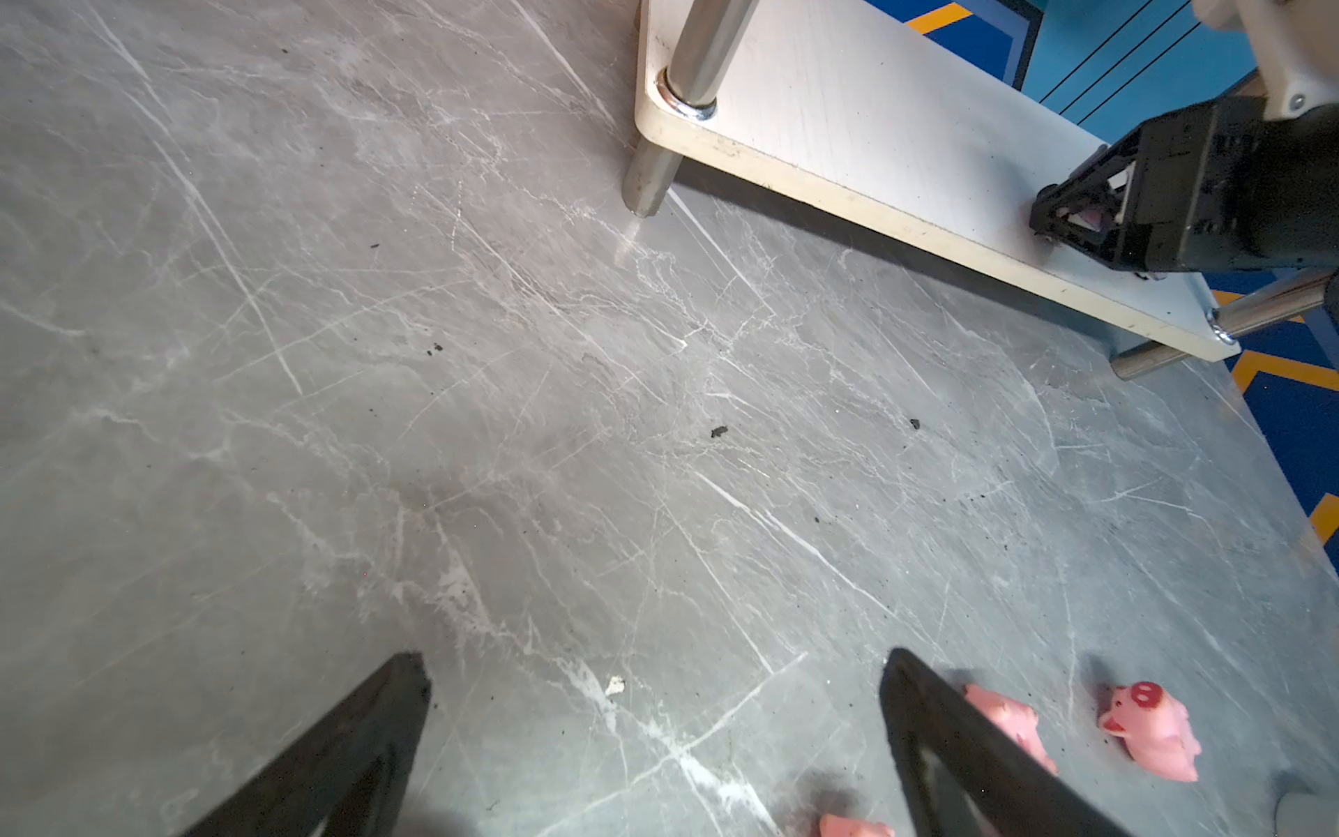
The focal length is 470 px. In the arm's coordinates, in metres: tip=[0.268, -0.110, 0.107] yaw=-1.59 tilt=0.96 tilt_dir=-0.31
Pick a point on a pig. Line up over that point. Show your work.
Pig: at (1146, 716)
Where the gripper would land: (550, 665)
Offset right in the picture ≈ 0.308 m
Offset up in the picture ≈ -0.029 m
Picture right, in the arm's axes = (cos(yaw), sin(yaw)) = (cos(-1.59), sin(-1.59)) = (-0.019, -1.000)
Picture up, in the arm's axes = (-sin(yaw), cos(yaw)) = (1.000, -0.019)
Move = offset right × picture right + offset up × picture up = 0.308 × (-0.019, -1.000) + (-0.029) × (1.000, -0.019) = (-0.035, -0.307) m
Goal = tip + move = (0.268, -0.110) + (-0.035, -0.307) = (0.233, -0.417) m
Length of the move = √((-0.035)² + (-0.307)²) = 0.309 m
Lined up to begin with (within 0.02 m)? 0.309 ≥ 0.02, so no
